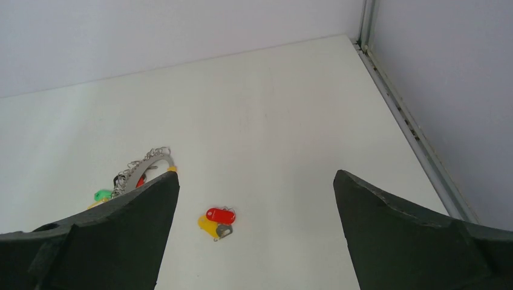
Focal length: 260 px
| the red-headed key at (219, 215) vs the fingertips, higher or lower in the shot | lower |
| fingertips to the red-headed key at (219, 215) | 29.2 centimetres |
